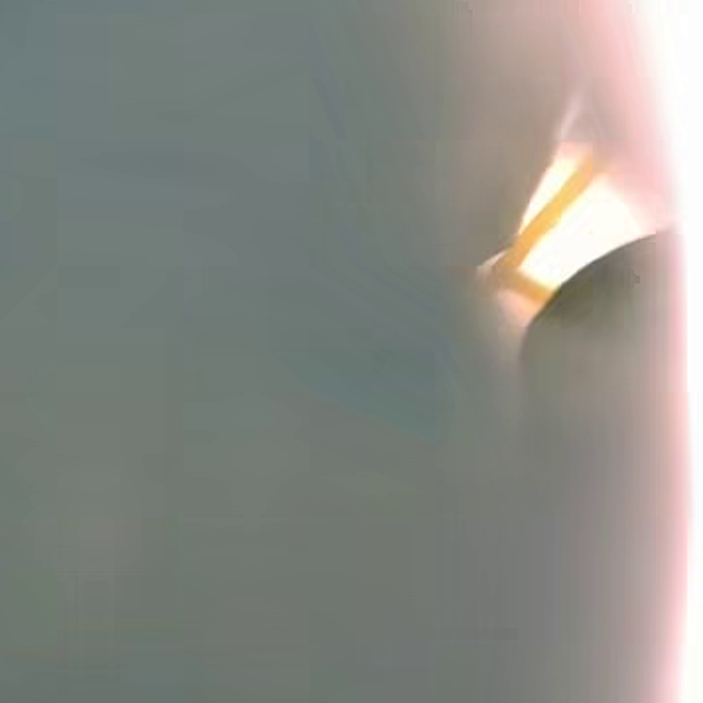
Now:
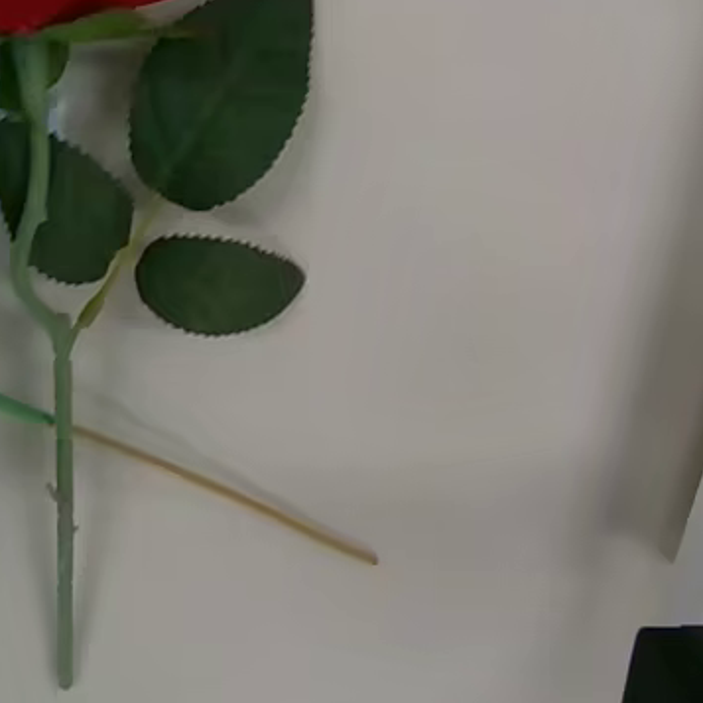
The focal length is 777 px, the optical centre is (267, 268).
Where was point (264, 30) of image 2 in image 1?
out of view
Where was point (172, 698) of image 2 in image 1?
out of view
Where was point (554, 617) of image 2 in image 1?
out of view
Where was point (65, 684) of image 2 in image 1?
out of view
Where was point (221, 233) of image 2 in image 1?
out of view
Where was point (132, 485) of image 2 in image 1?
out of view
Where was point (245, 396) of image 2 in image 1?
out of view
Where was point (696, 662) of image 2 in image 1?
on the gripper
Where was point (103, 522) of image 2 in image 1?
out of view
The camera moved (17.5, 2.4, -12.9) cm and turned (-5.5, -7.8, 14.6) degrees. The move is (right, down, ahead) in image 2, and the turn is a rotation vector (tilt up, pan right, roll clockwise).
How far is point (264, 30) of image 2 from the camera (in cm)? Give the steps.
Same point in image 1: out of view, so can't triangulate
Estimated depth ≈ 20.7 cm
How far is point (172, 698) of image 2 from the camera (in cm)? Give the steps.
Same point in image 1: out of view, so can't triangulate
Estimated depth ≈ 30.6 cm
